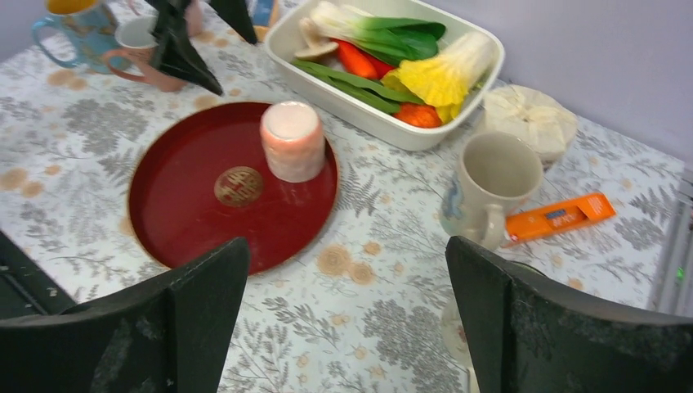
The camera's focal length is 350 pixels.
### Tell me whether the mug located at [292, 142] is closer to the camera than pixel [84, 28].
yes

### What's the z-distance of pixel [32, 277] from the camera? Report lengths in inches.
18.1 in

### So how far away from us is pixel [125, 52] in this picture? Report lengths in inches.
21.5 in

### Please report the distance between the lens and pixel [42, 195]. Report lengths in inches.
20.4 in

